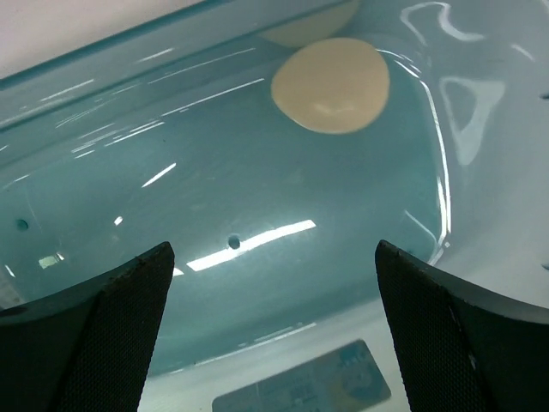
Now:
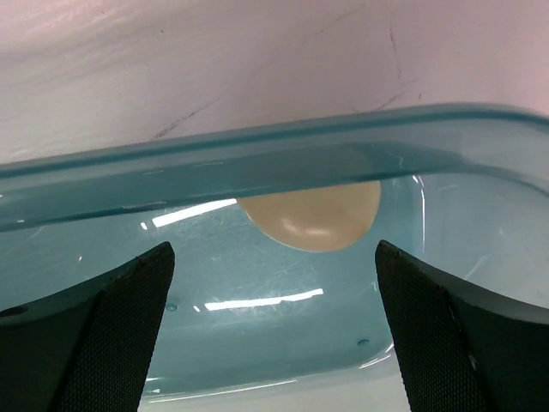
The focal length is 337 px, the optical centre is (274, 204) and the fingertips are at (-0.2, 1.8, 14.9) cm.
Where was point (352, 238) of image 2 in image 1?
[377, 108]
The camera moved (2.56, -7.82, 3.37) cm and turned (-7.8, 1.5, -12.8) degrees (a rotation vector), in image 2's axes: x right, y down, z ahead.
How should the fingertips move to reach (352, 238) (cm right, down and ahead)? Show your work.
In image 1: (377, 108)
Lens distortion: small
Without the rotation = (377, 108) rotated by (7.8, -1.5, 12.8) degrees = (396, 83)
Shift in y = 83 - 238 = -155 px
Pixels from centre = 83 - 204 = -121 px
Depth = (focal length * move down - pixels from centre * move ahead) / shift = (337 * (-7.82) - (-121) * 3.37) / (-155) = (-2635.34 - (-407.77)) / (-155) = -2227.57 / (-155) = 14.4 cm
Right of the camera = (x - centre x) * depth / focal length = (352 - 274) * 14.4 / 337 = 3.3 cm
Down from the camera = (y - centre y) * depth / focal length = (238 - 204) * 14.4 / 337 = 1.5 cm
From the fingertips = (right, down, depth) - fingertips = (3.3, 1.5, 14.4) - (-0.2, 1.8, 14.9) = (3.5, -0.3, -0.5) cm
Between the fingers? maybe
